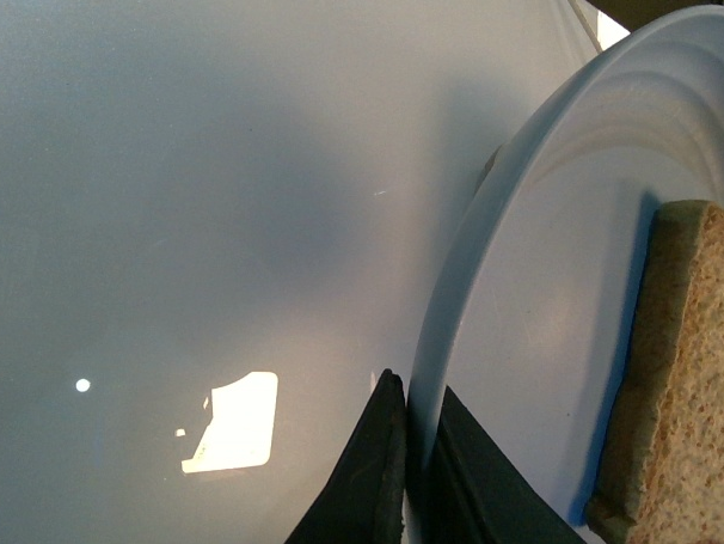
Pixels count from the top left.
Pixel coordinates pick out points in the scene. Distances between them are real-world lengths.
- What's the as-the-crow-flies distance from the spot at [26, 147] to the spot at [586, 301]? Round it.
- 0.30 metres
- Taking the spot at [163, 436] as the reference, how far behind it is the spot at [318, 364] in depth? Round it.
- 0.06 metres
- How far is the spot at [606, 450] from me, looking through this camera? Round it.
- 0.15 metres
